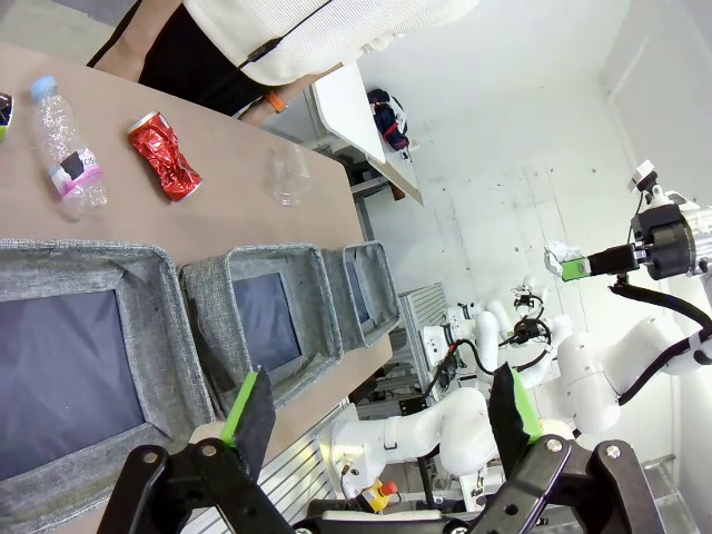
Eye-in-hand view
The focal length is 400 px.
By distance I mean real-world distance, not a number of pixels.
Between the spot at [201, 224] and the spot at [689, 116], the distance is 2.70 metres.
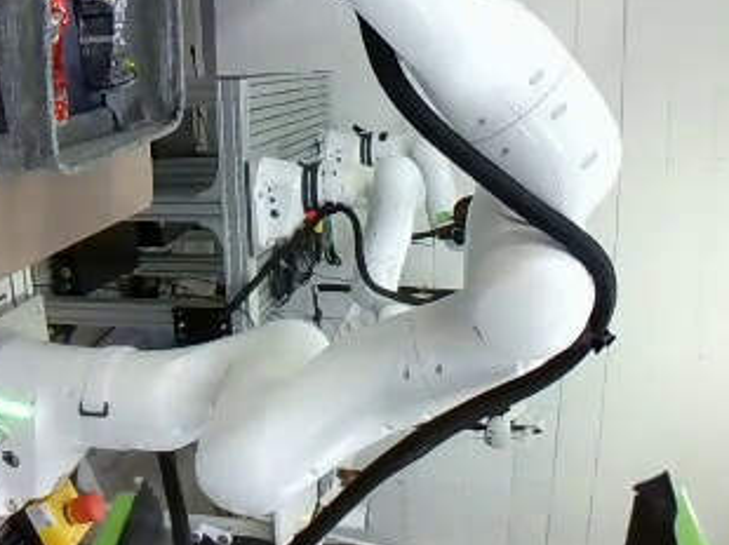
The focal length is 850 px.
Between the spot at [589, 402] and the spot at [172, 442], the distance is 3.28 metres.
